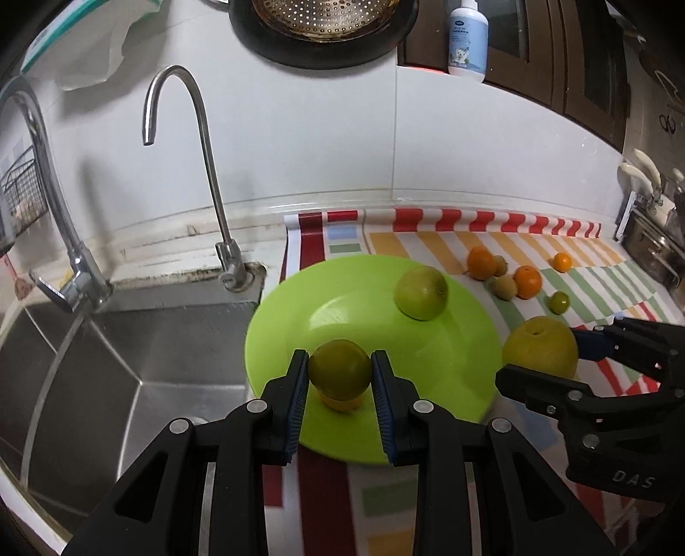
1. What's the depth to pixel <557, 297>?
Depth: 23.8 cm.
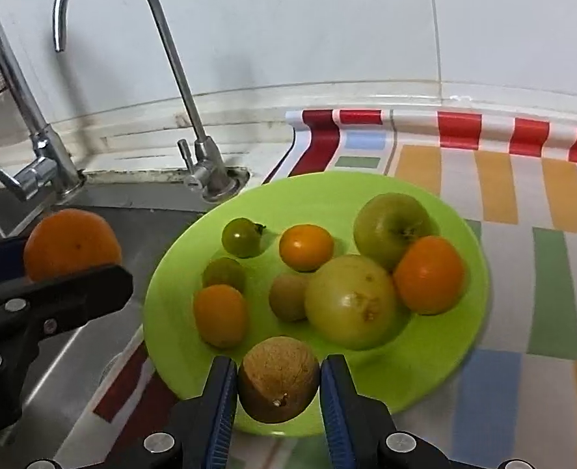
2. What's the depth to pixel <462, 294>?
Depth: 21.4 cm.
